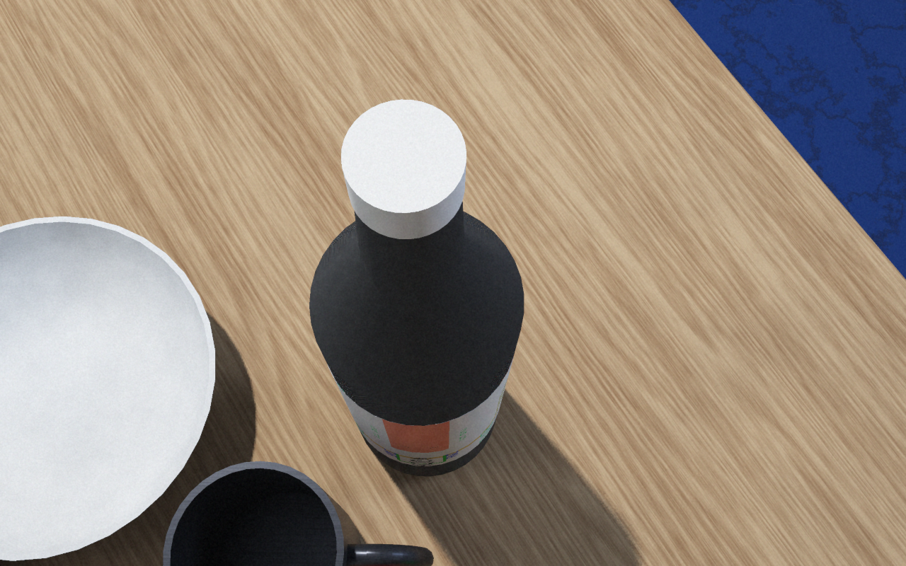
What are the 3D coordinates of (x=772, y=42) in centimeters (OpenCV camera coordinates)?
(52.4, -39.6, 156.7)

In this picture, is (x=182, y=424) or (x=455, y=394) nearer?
(x=455, y=394)

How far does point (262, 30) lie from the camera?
587 millimetres

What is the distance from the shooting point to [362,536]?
49.1 cm

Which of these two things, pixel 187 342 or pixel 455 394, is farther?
pixel 187 342

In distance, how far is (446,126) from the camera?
0.231 metres

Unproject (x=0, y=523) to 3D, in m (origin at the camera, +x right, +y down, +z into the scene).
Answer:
(-0.222, 0.118, 0.468)

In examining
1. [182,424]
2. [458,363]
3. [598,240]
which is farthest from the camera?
[598,240]

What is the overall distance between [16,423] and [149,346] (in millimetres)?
78

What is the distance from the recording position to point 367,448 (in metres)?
0.506

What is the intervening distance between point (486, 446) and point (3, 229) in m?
0.276

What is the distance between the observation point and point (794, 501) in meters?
0.499

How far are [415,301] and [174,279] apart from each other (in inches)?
9.75

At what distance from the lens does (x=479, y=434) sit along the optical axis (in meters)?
0.435

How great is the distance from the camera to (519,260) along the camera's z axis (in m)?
0.541

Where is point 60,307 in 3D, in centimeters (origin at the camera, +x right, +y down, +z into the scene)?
(-21.5, 1.3, 52.2)

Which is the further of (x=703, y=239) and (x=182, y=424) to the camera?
(x=703, y=239)

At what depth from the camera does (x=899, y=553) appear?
1.610 ft

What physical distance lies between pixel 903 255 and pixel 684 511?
1.118 meters

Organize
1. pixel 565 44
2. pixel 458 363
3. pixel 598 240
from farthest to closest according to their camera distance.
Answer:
pixel 565 44 → pixel 598 240 → pixel 458 363

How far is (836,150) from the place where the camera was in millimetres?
1505

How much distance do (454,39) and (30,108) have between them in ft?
0.844

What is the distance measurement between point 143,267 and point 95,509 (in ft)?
0.413
